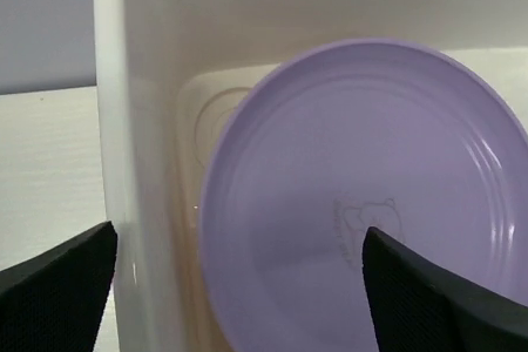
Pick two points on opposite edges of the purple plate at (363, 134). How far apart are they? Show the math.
Physical span ≈ 19.3 cm
Edges: (227, 338), (504, 105)
Apparent span = √((504 - 227)² + (338 - 105)²) = 362 px
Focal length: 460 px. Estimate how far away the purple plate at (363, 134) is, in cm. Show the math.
Depth = focal length × physical span / apparent span = 460 × 19.3 / 362 = 24.5 cm
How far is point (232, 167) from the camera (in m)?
0.237
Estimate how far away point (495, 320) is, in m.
0.074
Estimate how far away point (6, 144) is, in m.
0.320
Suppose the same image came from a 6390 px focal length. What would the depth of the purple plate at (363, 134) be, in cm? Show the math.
Depth = focal length × physical span / apparent span = 6390 × 19.3 / 362 = 340.7 cm
